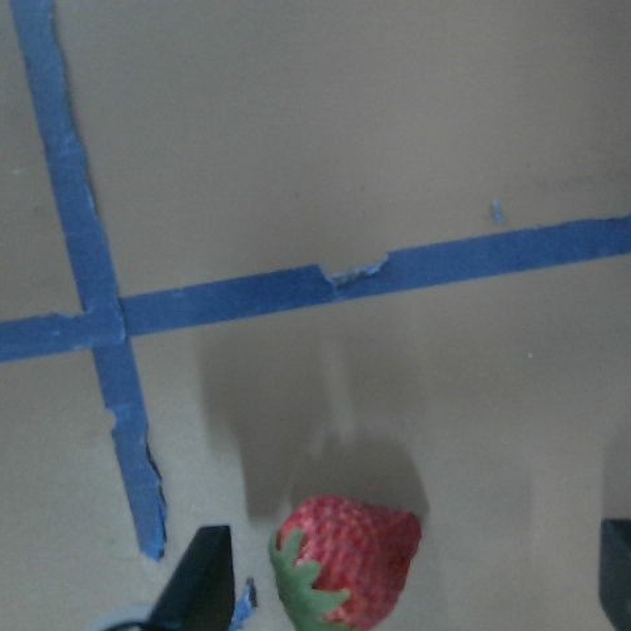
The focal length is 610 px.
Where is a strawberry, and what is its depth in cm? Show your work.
Position in the image: (342, 552)
Endpoints: (272, 563), (409, 563)
Span in pixels = 409 - 272 = 137 px
Real span ≈ 3.1 cm
Distance from the camera = focal length * real span / span in pixels = 610 * 3.1 / 137 = 13.8 cm
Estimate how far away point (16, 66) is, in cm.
14.0
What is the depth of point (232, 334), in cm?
14.9
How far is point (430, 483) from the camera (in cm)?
15.5
